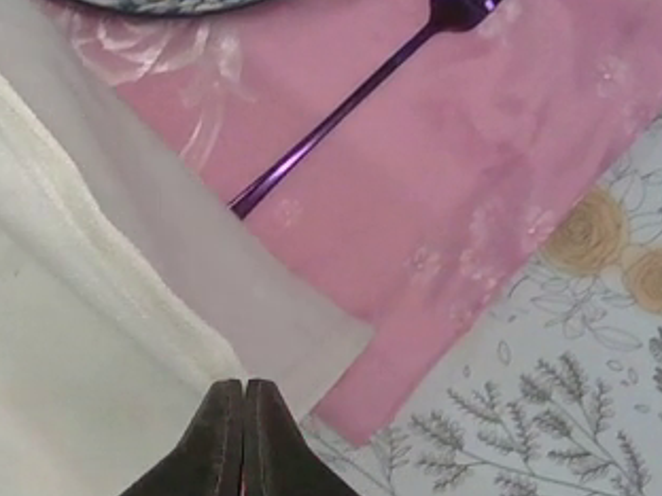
distance the spot at pixel column 295, row 246 to the spot at pixel column 650, row 244 (centimeters):
15
depth at the spot at pixel column 295, row 246 (centimeters):
35
sensor-to-spot at pixel column 433, row 73 distance (centimeters):
36
depth at the spot at pixel column 334, row 278 (centimeters):
35
